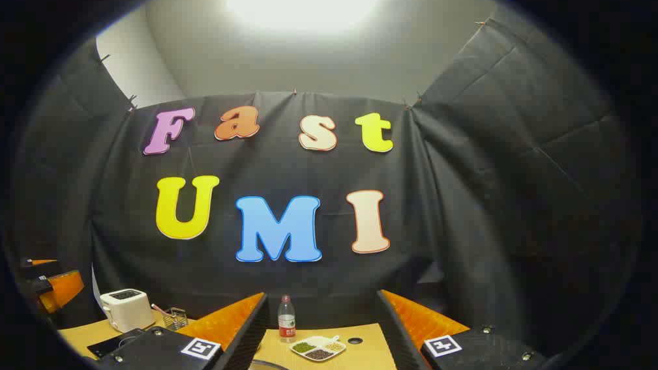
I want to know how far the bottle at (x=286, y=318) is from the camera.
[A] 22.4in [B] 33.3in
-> [A]
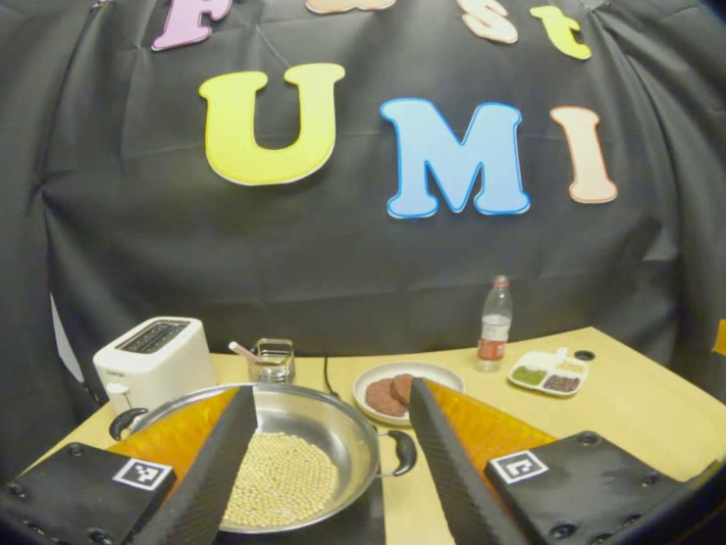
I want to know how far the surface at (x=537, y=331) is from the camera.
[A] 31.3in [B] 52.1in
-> [A]
